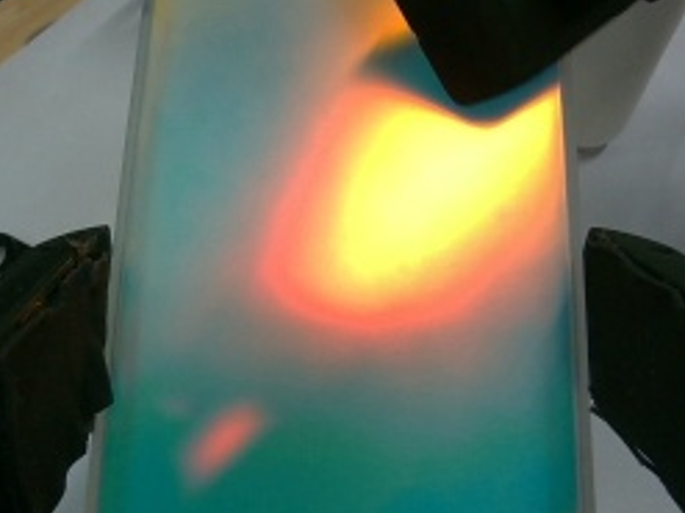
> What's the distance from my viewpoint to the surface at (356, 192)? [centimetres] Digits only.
8.6
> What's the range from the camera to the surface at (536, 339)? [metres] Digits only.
0.084
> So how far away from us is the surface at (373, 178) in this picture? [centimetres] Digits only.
8.6
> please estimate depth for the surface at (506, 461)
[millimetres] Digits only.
81
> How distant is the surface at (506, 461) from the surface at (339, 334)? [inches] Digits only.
1.1
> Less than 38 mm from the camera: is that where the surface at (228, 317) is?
No
